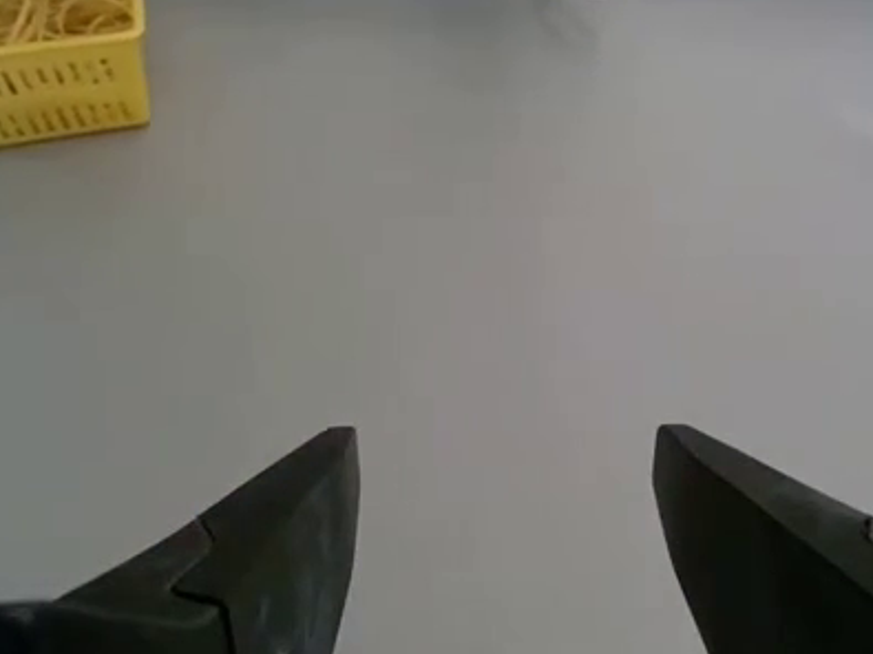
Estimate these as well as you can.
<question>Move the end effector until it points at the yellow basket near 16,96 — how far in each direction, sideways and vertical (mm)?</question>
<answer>left by 203 mm, then up by 45 mm</answer>
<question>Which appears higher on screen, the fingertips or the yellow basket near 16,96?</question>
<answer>the yellow basket near 16,96</answer>
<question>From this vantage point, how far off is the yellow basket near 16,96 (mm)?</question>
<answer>320 mm</answer>
